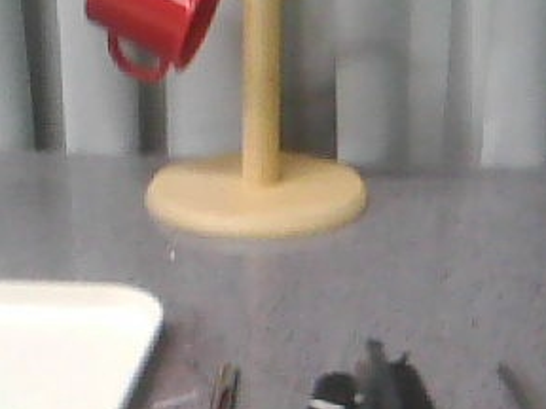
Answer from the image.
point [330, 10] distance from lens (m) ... 0.727
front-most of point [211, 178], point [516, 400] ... point [516, 400]
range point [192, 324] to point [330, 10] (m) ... 0.343
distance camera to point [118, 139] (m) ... 0.771
